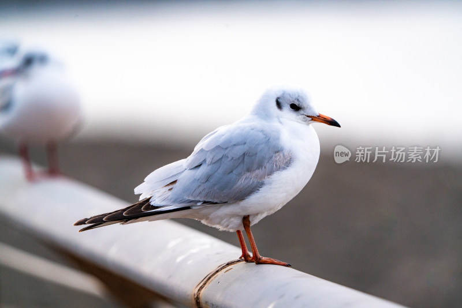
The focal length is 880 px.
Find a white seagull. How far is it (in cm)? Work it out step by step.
Position in the image: (234, 171)
Opposite edges: (81, 229), (333, 120)
Size in pixels = sqrt((333 - 81)^2 + (229 - 120)^2) = 275 px
Real size: about 31.0 cm
Depth = focal length * real size / size in pixels = 880 * 31.0 / 275 = 99.2 cm
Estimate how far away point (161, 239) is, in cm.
115.5
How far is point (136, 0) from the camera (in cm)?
129.1
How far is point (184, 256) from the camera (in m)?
1.074
